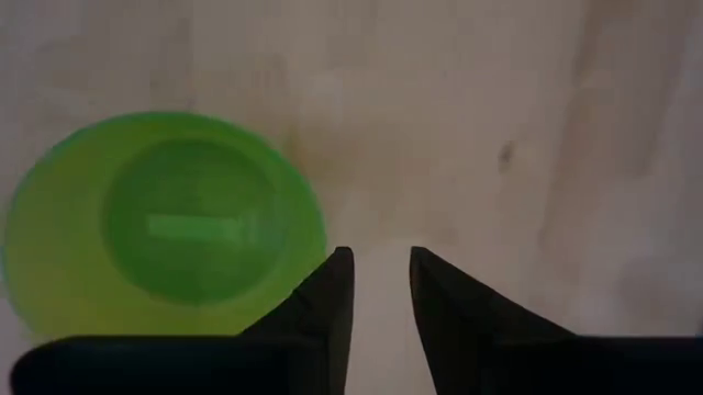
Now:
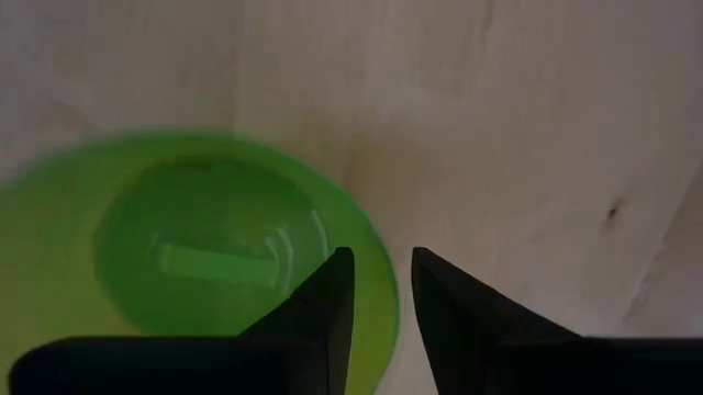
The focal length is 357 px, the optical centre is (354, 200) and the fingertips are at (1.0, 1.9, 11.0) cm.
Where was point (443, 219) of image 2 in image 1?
[371, 179]
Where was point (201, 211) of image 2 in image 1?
[181, 186]
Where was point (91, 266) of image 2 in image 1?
[101, 239]
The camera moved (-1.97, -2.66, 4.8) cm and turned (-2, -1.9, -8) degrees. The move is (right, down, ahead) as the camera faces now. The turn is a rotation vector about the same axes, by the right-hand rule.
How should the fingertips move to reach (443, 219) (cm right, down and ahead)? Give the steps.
Match in image 1: (371, 179)
Lens distortion: small
Corrected for the turn = (371, 179) rotated by (2, 1.9, 8) degrees = (387, 170)
Disparity in x = 387 - 443 = -56 px
Pixels from centre = 387 - 354 = 33 px
Depth = (focal length · move right - pixels from centre · move ahead) / disparity = (357 · (-1.97) - 33 · 4.8) / (-56) = (-703.29 - 158.4) / (-56) = -861.69 / (-56) = 15.4 cm
Right of the camera = (x - centre x) · depth / focal length = (443 - 354) · 15.4 / 357 = 3.8 cm
Down from the camera = (y - centre y) · depth / focal length = (219 - 200) · 15.4 / 357 = 0.8 cm
Offset = (right, down, depth) - fingertips = (3.8, 0.8, 15.4) - (1.0, 1.9, 11.0) = (2.8, -1.1, 4.4) cm
Between the fingers? no
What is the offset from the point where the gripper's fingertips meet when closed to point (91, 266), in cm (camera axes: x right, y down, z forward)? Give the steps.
Match in image 1: (101, 239)
Lens distortion: small
Corrected for the turn = (101, 239) rotated by (2, 1.9, 8) degrees = (117, 192)
Disparity in y = 192 - 266 = -74 px
Pixels from centre = 192 - 200 = -8 px
Depth = (focal length · move down - pixels from centre · move ahead) / disparity = (357 · (-2.66) - (-8) · 4.8) / (-74) = (-949.62 - (-38.4)) / (-74) = -911.22 / (-74) = 12.3 cm
Right of the camera = (x - centre x) · depth / focal length = (91 - 354) · 12.3 / 357 = -9.1 cm
Down from the camera = (y - centre y) · depth / focal length = (266 - 200) · 12.3 / 357 = 2.3 cm
Offset = (right, down, depth) - fingertips = (-9.1, 2.3, 12.3) - (1.0, 1.9, 11.0) = (-10.1, 0.4, 1.3) cm
Between the fingers? no
